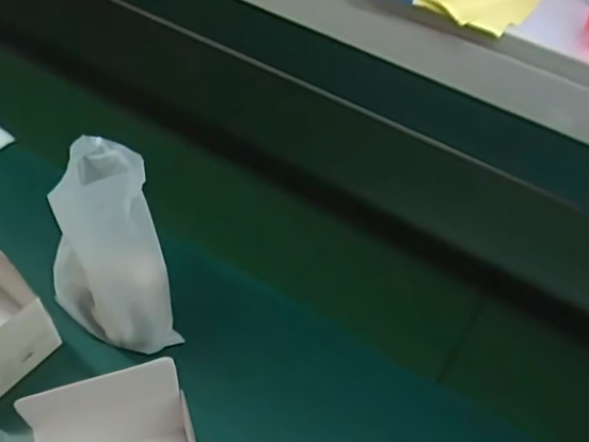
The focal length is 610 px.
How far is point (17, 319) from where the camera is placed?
0.65 m

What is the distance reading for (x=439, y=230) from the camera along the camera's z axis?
112.7 cm

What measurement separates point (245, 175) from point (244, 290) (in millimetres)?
366

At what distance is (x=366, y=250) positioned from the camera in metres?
1.08

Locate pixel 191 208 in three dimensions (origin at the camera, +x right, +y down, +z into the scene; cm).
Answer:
(-19.8, -2.2, 116.5)

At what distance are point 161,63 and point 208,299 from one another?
0.52 meters

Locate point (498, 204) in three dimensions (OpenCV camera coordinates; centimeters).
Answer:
(32.0, -2.4, 98.9)

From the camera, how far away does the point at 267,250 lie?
1153 mm

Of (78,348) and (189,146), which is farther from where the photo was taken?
(189,146)

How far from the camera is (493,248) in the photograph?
1037mm

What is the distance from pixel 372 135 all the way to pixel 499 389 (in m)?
0.55

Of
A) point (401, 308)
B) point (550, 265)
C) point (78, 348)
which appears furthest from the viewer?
point (401, 308)

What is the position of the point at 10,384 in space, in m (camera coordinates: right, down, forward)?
(-0.334, 0.192, 0.686)

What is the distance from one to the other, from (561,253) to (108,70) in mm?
839

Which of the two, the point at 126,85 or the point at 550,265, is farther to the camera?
the point at 126,85

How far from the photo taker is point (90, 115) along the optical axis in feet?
3.79

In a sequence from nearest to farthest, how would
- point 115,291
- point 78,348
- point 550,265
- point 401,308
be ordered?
point 115,291 < point 78,348 < point 550,265 < point 401,308

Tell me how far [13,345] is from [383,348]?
26.01 inches

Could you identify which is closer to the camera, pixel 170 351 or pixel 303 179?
pixel 170 351

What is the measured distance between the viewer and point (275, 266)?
3.805 feet

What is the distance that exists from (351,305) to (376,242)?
138 millimetres

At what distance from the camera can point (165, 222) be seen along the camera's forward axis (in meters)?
1.17

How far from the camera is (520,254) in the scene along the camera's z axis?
3.247 ft
